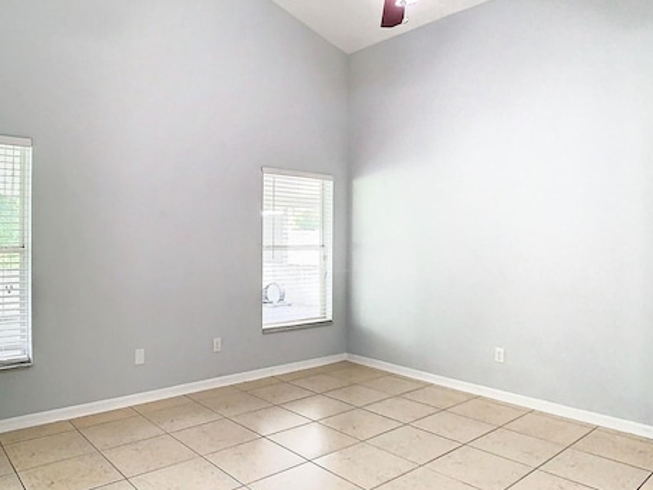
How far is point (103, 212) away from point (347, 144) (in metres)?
2.83

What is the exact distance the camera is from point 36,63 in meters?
3.49

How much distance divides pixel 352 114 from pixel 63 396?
3931 millimetres

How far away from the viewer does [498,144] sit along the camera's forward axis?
4388 millimetres

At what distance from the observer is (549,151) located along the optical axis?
13.4 ft

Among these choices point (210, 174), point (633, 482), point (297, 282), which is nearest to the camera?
point (633, 482)

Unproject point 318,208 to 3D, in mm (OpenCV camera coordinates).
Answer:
(-96, -394, 5482)

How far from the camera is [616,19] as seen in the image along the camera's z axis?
3718 millimetres

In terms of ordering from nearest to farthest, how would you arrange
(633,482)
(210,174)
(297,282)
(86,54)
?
1. (633,482)
2. (86,54)
3. (210,174)
4. (297,282)

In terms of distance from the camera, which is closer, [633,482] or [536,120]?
[633,482]

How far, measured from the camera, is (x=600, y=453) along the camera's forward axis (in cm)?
331

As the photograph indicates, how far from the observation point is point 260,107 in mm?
4817

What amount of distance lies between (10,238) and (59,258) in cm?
34

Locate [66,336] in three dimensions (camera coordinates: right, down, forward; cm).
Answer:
(-194, 68, 365)

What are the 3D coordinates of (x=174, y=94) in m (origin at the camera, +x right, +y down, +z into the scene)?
(-1.29, -1.27, 4.20)

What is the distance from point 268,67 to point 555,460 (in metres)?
4.00

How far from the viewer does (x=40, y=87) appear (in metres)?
3.51

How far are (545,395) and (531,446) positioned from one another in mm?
811

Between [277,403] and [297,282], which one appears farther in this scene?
[297,282]

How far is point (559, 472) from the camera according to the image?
3040 mm

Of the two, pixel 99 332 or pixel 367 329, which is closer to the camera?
pixel 99 332

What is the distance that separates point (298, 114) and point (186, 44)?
1338 mm

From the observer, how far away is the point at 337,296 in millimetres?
5590
